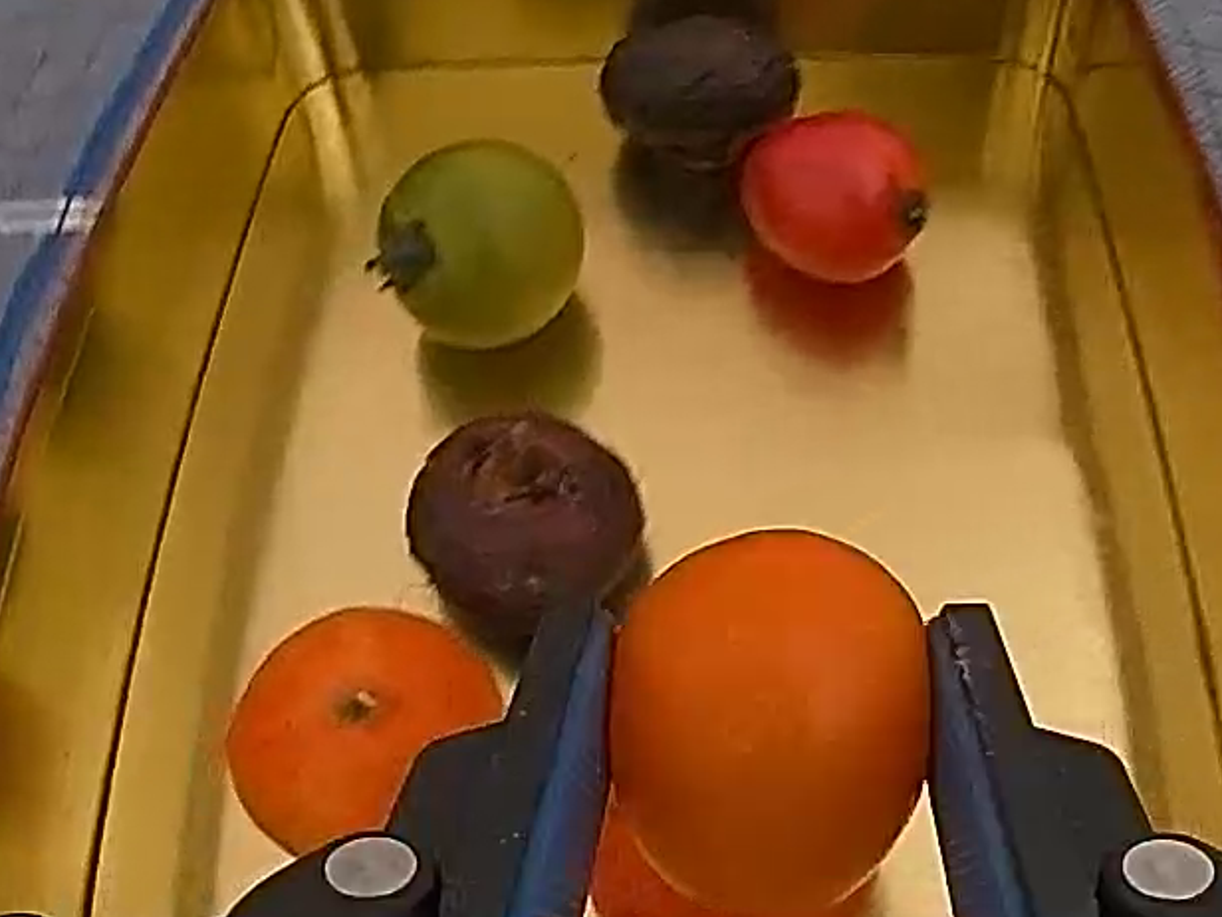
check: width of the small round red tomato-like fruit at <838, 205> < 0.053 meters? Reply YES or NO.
YES

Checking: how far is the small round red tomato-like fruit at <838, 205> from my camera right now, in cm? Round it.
~21 centimeters

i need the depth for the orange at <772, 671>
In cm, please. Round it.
~10 centimeters

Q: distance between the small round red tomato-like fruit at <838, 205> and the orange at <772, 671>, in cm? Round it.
~12 centimeters

